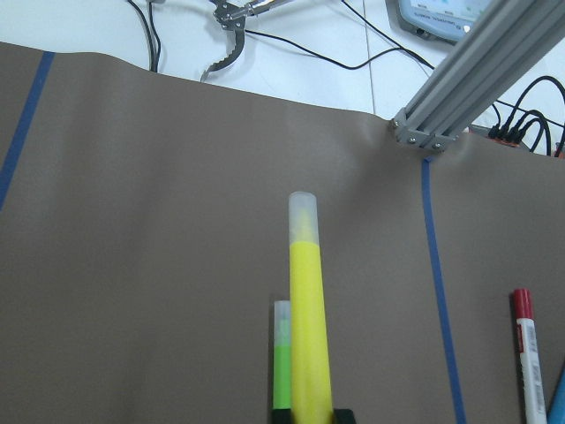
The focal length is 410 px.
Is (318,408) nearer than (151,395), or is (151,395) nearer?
(318,408)

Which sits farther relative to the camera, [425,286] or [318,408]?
[425,286]

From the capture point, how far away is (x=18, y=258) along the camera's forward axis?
0.264 metres

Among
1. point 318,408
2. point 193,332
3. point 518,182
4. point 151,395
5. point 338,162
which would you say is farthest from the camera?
point 518,182

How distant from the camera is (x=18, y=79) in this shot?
34.0 cm

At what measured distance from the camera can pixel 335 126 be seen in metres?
0.392

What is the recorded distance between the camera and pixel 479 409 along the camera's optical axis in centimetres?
27.7

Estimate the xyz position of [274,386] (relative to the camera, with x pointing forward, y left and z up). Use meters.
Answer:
(0.235, 0.004, -0.099)

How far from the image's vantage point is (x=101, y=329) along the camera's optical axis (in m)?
0.253

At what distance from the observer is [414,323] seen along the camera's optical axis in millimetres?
301

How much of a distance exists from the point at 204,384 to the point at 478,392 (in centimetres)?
18.7

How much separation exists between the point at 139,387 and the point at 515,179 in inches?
15.06

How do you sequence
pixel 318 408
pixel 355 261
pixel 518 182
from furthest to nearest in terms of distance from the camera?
1. pixel 518 182
2. pixel 355 261
3. pixel 318 408

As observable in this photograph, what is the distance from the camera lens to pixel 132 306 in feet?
0.865

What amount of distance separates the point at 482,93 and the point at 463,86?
0.059 feet

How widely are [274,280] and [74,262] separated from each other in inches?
5.29

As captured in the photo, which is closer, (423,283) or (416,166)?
(423,283)

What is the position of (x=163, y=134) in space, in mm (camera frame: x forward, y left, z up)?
(342, 99, 66)

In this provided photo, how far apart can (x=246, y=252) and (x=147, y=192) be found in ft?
0.289

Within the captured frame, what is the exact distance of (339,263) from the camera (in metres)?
0.314

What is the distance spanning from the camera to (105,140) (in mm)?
327

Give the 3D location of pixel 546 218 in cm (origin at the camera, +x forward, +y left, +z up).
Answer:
(38.9, -25.1, -0.5)

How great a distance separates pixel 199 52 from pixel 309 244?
1.382 feet
